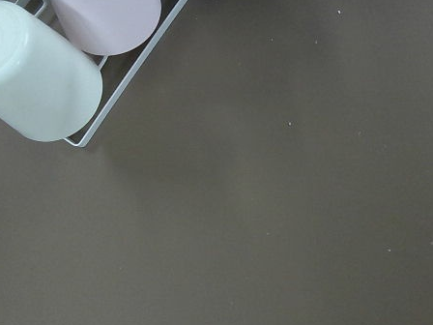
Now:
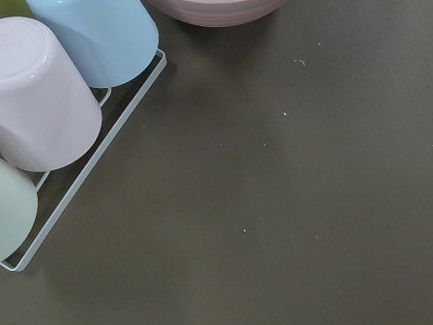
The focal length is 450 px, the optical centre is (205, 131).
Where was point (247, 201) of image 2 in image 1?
[294, 96]
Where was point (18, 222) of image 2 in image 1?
[87, 100]
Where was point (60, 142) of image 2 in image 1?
[124, 28]
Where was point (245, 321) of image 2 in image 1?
[283, 203]
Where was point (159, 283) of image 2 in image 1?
[207, 166]
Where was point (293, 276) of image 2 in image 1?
[331, 167]
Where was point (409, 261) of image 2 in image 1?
out of view
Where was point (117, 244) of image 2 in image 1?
[169, 128]
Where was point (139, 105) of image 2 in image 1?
out of view
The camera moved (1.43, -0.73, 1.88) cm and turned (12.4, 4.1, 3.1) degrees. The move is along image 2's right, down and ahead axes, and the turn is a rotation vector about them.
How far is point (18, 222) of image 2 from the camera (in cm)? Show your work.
In image 1: (87, 100)
Lens distortion: small
Without the rotation = (87, 100) rotated by (-12.4, -4.1, -3.1) degrees = (51, 206)
Shift in x = 51 - 18 = 33 px
Pixels from centre = 51 - 205 = -154 px
Depth = (focal length × move right - pixels from centre × move ahead) / shift = (450 × 1.43 - (-154) × 1.88) / 33 = (643.5 - (-289.52)) / 33 = 933.02 / 33 = 28.3 cm
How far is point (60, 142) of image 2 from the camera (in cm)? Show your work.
In image 1: (124, 28)
Lens distortion: small
Without the rotation = (124, 28) rotated by (-12.4, -4.1, -3.1) degrees = (90, 132)
Shift in x = 90 - 60 = 30 px
Pixels from centre = 90 - 205 = -115 px
Depth = (focal length × move right - pixels from centre × move ahead) / shift = (450 × 1.43 - (-115) × 1.88) / 30 = (643.5 - (-216.2)) / 30 = 859.7 / 30 = 28.7 cm
